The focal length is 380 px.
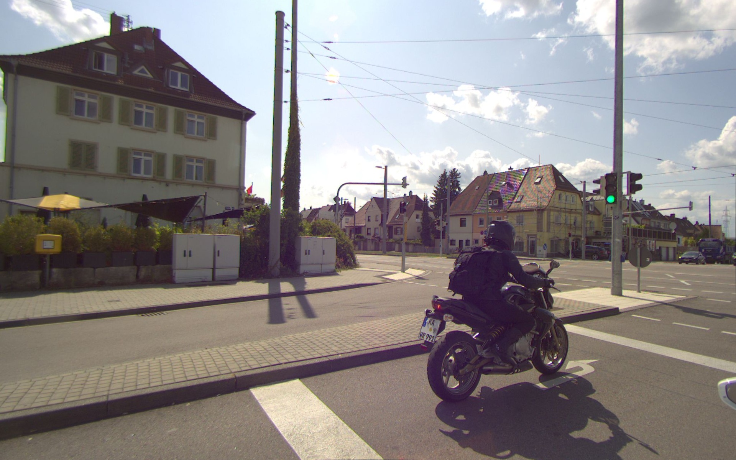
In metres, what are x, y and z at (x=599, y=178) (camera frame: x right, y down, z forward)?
(6.28, -1.43, 10.37)

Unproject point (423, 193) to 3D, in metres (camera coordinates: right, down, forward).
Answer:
(9.31, -6.72, 66.89)

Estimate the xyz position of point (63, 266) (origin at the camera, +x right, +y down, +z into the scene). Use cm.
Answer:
(-838, 88, 1028)

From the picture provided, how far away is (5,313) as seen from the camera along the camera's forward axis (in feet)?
22.9

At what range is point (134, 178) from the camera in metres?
24.2

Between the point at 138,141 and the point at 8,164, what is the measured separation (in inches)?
253

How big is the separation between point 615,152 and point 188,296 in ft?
38.0

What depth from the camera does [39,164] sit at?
70.7 ft

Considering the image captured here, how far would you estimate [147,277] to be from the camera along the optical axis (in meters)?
11.6

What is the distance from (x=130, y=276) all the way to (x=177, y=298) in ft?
12.4

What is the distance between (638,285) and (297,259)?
38.1 feet

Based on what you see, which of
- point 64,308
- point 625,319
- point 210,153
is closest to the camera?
point 625,319

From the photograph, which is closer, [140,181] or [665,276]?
[665,276]

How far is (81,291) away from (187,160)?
731 inches

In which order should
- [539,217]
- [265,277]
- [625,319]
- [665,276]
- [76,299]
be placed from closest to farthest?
[625,319]
[76,299]
[265,277]
[665,276]
[539,217]

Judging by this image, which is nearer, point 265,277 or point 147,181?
point 265,277

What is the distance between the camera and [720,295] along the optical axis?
384 inches

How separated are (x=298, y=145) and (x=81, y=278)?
9338 millimetres

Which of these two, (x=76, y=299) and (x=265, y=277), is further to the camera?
(x=265, y=277)

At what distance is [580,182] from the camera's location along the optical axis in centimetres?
4540

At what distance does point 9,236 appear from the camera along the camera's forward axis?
9.64m

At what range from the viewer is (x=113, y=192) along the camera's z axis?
23614 millimetres

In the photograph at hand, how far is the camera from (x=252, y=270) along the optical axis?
13.9 meters
